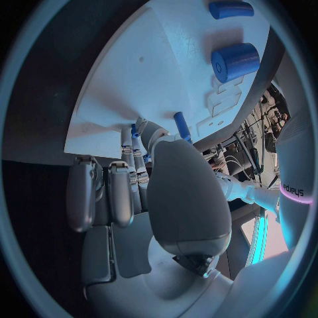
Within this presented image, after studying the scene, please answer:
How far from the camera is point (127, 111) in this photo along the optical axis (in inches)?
4.24

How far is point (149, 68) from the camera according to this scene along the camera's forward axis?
2.84 inches

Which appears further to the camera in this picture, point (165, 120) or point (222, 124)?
point (222, 124)

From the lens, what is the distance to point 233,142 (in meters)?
1.156

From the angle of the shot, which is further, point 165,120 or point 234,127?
point 234,127

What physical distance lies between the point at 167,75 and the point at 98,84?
2.90 inches

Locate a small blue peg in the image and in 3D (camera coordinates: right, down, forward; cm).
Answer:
(134, 129), at (-3.1, -3.4, 12.4)

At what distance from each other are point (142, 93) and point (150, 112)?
33 millimetres

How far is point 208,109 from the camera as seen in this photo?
156 mm

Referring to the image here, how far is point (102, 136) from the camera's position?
147 mm

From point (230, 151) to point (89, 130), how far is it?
6.010ft

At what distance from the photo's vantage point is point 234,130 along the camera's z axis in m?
0.438

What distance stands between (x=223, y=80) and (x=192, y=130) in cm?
16.5

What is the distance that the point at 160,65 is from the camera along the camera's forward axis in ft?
0.237

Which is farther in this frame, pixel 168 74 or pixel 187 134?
pixel 187 134

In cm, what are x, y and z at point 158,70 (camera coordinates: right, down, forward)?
(0.2, -7.4, 7.7)

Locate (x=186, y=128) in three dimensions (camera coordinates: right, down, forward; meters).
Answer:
(0.045, -0.037, 0.129)

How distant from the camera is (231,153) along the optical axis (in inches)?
48.57
